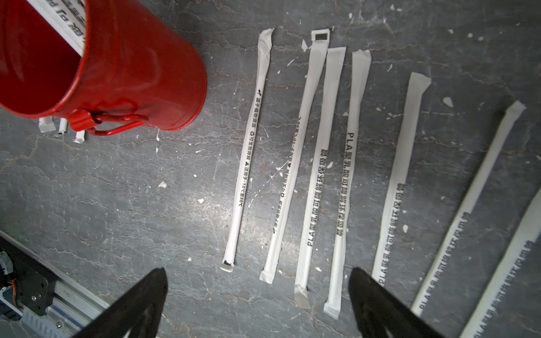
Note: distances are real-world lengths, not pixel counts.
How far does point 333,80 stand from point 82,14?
0.612 feet

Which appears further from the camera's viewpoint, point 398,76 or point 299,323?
point 299,323

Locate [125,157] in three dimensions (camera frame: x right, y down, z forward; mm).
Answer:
(-166, -14, 234)

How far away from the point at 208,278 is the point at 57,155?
10.24 inches

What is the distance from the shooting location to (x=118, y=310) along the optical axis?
6.7 cm

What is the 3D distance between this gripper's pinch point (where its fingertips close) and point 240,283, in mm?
144

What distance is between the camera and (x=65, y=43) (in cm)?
14.6

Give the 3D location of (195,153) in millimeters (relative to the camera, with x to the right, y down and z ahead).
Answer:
(-72, -16, 211)

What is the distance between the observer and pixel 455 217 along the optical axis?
16.2 centimetres

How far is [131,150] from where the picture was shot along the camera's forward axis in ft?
0.757

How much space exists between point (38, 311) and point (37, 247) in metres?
0.095

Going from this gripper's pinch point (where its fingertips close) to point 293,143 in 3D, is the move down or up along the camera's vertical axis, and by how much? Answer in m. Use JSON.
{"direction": "up", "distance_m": 0.073}

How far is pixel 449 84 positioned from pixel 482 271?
5.95 inches

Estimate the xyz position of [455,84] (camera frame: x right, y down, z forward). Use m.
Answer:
(0.157, -0.064, 0.152)

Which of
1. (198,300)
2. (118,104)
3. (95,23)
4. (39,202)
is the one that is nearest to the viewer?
(95,23)

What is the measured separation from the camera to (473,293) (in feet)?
0.547

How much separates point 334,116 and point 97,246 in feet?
1.117

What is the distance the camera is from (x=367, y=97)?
0.548 ft

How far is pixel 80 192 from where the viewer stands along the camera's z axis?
258mm

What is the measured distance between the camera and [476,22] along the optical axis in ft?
0.476

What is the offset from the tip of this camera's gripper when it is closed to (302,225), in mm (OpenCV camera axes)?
(42, 3, 99)

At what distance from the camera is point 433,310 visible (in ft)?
0.576

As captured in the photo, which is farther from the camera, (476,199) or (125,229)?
(125,229)

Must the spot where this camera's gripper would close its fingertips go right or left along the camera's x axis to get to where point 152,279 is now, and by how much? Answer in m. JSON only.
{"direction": "left", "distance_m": 0.048}

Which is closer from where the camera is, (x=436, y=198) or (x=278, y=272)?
(x=436, y=198)

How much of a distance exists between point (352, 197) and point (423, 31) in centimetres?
13.8

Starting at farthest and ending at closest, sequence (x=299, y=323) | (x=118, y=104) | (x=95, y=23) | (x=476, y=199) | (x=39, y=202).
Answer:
(x=39, y=202)
(x=299, y=323)
(x=476, y=199)
(x=118, y=104)
(x=95, y=23)
